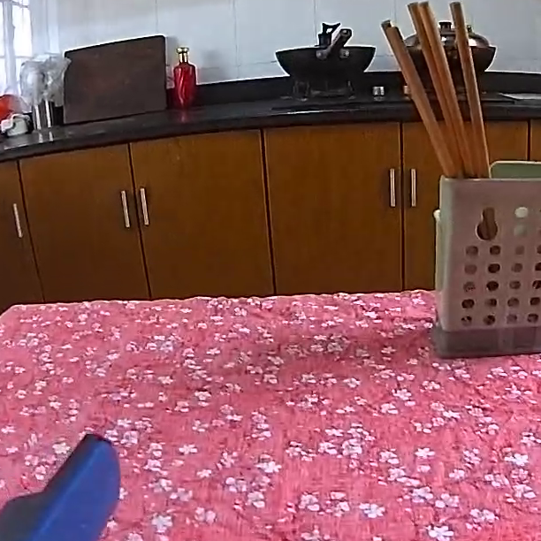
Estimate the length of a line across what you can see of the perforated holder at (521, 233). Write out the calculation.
Physical size ≈ 15.5 cm
Opposite edges: (519, 353), (526, 161)
Size in pixels = √((526 − 519)² + (353 − 161)²) = 192 px
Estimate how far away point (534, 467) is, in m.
0.289
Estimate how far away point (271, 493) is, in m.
0.282
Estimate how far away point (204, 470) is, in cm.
30.0
